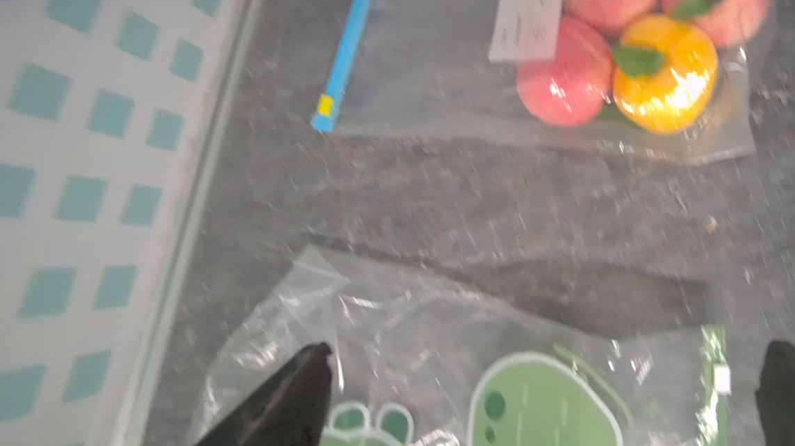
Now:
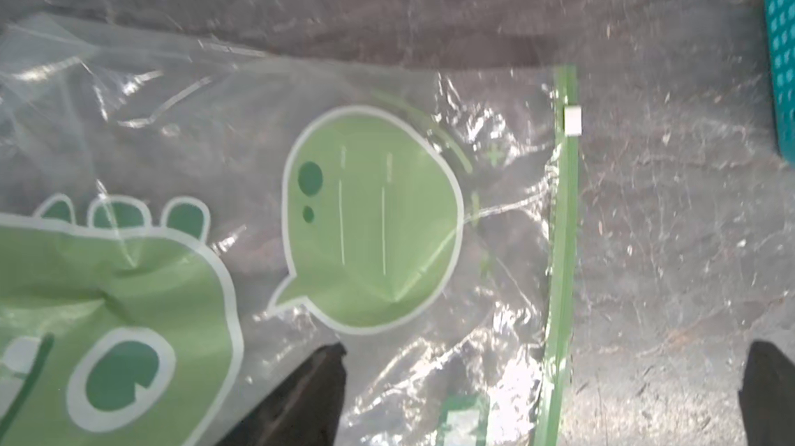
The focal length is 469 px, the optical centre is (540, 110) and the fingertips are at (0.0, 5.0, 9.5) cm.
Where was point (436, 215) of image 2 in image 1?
out of view
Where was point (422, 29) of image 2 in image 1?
[583, 266]
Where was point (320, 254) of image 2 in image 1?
out of view
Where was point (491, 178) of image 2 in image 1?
[647, 425]
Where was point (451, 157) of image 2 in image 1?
[616, 409]
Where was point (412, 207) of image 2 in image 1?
out of view
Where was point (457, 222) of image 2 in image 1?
out of view
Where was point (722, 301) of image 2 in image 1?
out of view
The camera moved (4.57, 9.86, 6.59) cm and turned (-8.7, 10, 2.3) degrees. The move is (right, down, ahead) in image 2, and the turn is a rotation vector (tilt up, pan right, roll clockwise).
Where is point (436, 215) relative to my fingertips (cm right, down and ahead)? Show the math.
Match in image 1: out of view, so can't triangulate
Estimated depth: about 25.5 cm
Right of the camera: about -5.7 cm
Down from the camera: about 5.4 cm
From the fingertips = (right, down, depth) - fingertips = (-5.7, 5.4, 25.5) - (0.0, 5.0, 9.5) = (-5.7, 0.4, 16.0) cm
Would the fingertips close on that exact spot? no
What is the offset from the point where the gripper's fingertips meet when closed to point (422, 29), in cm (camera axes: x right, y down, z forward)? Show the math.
Match in image 1: (583, 266)
Lens distortion: small, but non-square pixels can throw off triangulation
Estimated depth: about 28.2 cm
Right of the camera: about -7.1 cm
Down from the camera: about -4.6 cm
From the fingertips = (right, down, depth) - fingertips = (-7.1, -4.6, 28.2) - (0.0, 5.0, 9.5) = (-7.1, -9.6, 18.7) cm
Would the fingertips close on that exact spot? no
